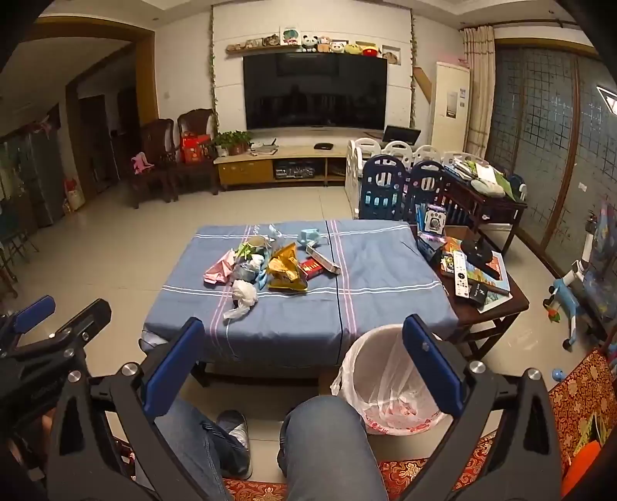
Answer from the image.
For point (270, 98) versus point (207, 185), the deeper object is point (207, 185).
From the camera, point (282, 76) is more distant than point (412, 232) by 1.30 m.
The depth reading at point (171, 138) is 2.55 m.
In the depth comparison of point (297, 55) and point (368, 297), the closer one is point (368, 297).
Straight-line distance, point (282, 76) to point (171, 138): 1.65 m.
